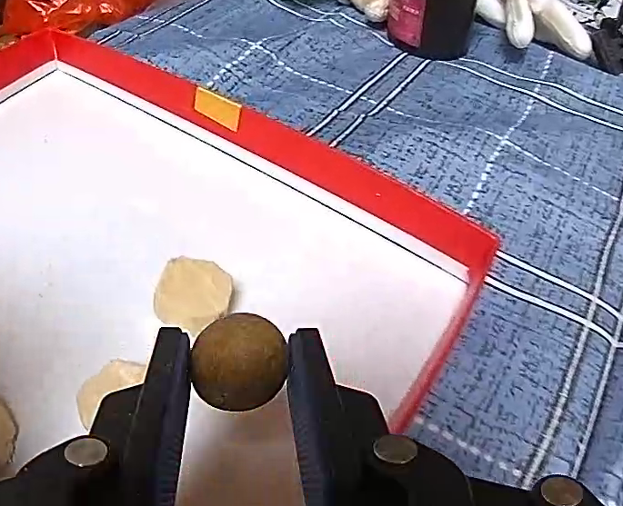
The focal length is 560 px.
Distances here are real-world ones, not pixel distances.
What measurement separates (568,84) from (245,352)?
0.296m

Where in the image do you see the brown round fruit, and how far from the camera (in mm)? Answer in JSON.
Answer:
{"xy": [240, 360], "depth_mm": 108}

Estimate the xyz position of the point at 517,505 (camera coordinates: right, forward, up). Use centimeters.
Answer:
(3.1, 7.3, -3.7)

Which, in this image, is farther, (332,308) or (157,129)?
(157,129)

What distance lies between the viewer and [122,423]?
84mm

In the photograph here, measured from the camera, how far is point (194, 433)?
164 mm

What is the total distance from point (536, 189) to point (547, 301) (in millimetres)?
64

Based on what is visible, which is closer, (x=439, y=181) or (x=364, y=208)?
(x=364, y=208)

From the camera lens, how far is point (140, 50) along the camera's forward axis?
0.309 meters

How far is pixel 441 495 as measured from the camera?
0.070 m

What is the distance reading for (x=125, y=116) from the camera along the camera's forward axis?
26.1 cm

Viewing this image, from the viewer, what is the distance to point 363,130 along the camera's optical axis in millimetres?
272

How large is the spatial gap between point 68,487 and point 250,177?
186mm

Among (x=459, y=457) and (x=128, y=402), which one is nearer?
(x=128, y=402)

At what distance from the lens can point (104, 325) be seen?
0.608 feet

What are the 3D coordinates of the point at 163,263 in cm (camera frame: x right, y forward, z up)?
(-5.6, 20.6, -0.5)

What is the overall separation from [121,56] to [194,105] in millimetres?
52

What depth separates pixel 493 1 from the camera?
0.338 meters
